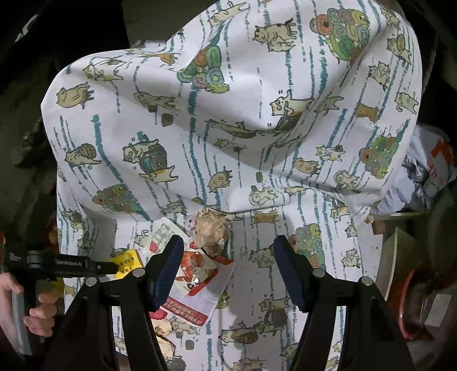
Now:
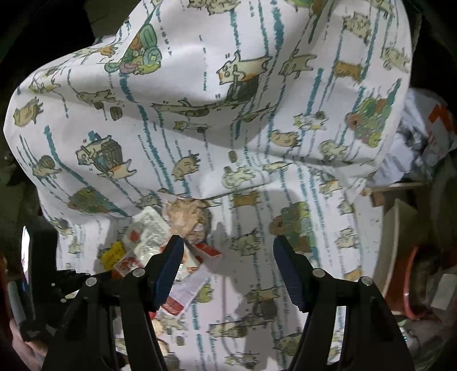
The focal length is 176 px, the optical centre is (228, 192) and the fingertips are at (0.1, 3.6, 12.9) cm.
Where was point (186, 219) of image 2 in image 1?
[214, 229]
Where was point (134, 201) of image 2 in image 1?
[161, 206]
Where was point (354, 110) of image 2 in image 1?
[368, 146]
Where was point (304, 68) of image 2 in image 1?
[332, 107]
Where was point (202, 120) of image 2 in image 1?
[243, 142]
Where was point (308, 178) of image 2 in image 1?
[322, 202]
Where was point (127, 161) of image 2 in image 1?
[171, 167]
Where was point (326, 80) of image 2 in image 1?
[348, 118]
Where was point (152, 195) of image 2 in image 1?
[179, 203]
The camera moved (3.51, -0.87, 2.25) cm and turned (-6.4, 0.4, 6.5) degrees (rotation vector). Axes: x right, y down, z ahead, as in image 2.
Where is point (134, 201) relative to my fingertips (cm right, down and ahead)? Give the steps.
Same point in image 1: (161, 206)
Lens distortion: too large to triangulate
Estimated depth ≈ 23.4 cm
Right of the camera ≈ -13.9 cm
Down from the camera ≈ 1.4 cm
Offset = (right, down, depth) - fingertips = (-13.9, 1.4, 23.4) - (0.1, 3.6, 12.9) = (-14.0, -2.2, 10.5) cm
Would the fingertips close on that exact spot? no
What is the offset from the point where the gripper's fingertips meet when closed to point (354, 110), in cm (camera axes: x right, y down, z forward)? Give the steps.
Same point in image 1: (368, 146)
Lens distortion: too large to triangulate
Estimated depth ≈ 15.9 cm
Right of the camera ≈ 15.8 cm
Down from the camera ≈ -10.2 cm
Offset = (right, down, depth) - fingertips = (15.8, -10.2, 15.9) - (0.1, 3.6, 12.9) = (15.7, -13.8, 3.0) cm
Would the fingertips close on that exact spot? no
